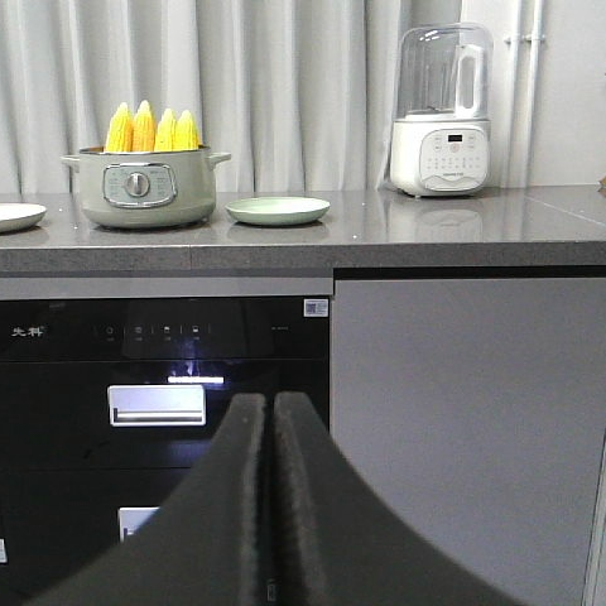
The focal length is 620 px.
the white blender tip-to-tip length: 0.38 metres
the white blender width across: 0.22 metres
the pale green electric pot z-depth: 1.03 metres
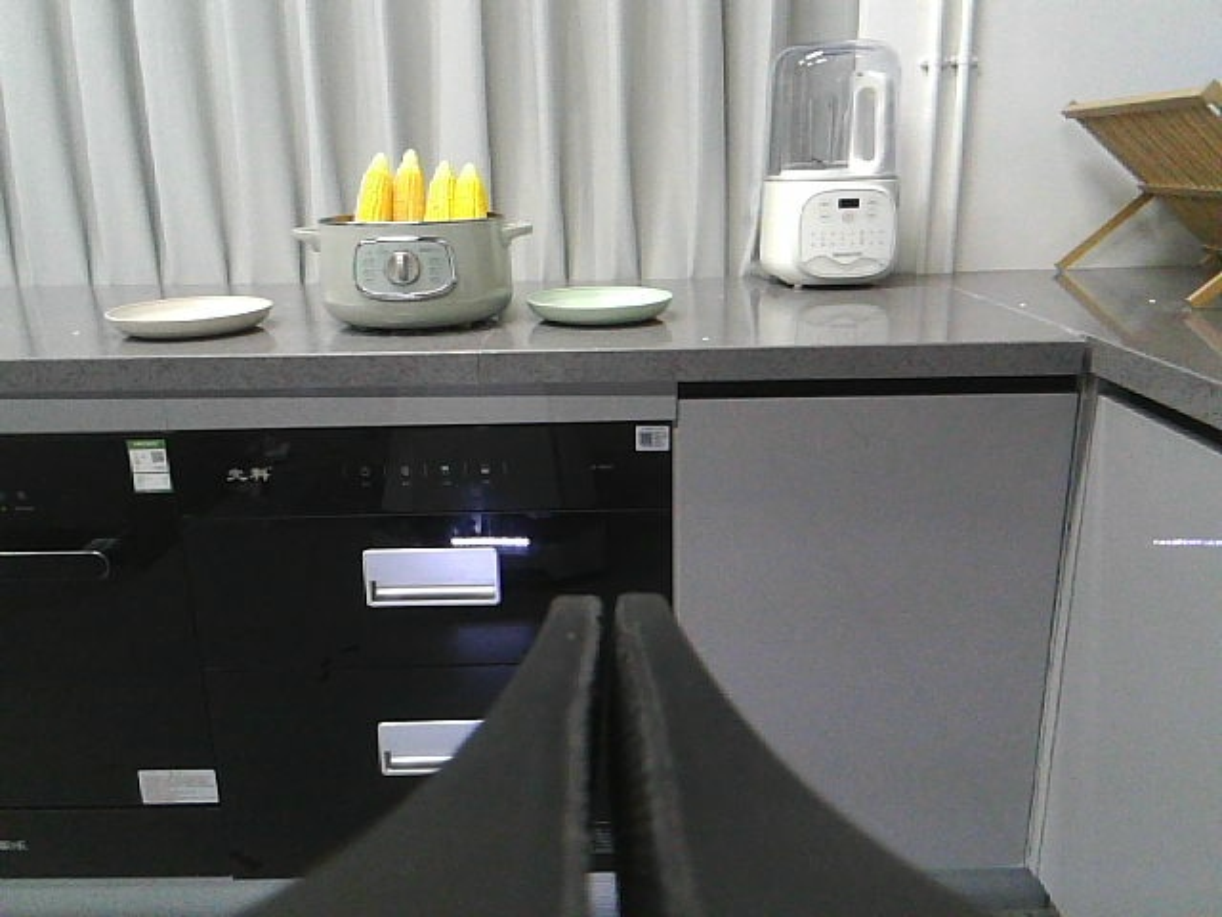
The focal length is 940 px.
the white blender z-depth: 1.46 metres
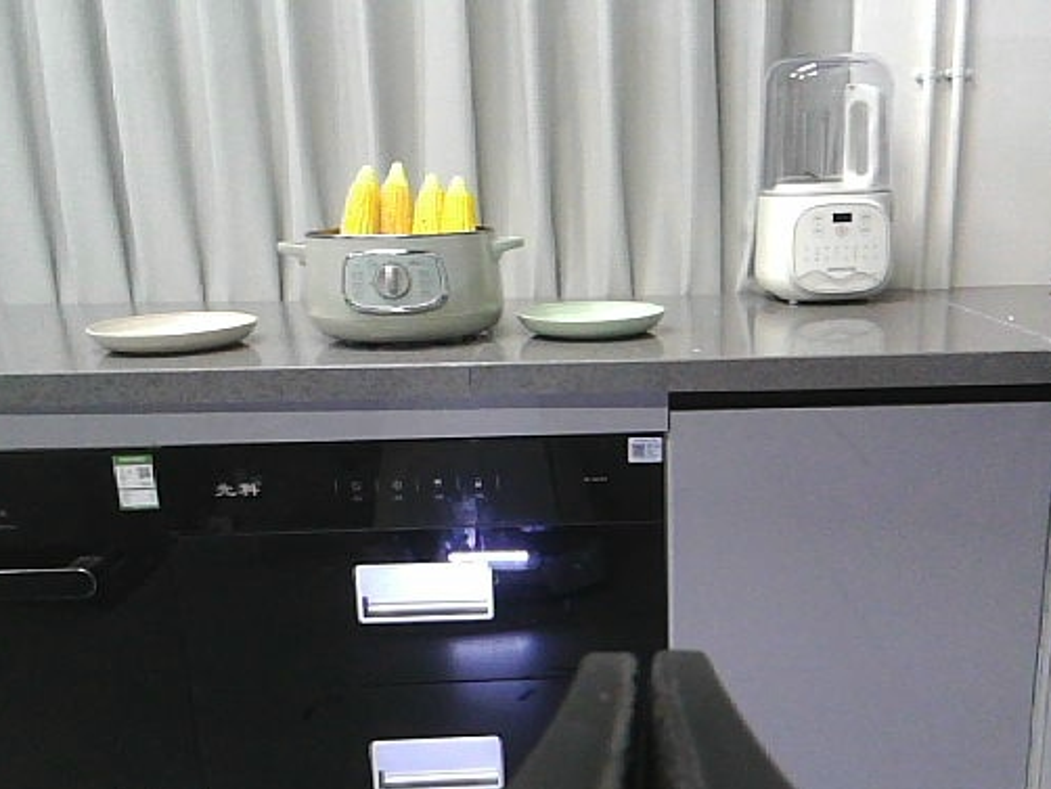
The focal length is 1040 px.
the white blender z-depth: 1.58 metres
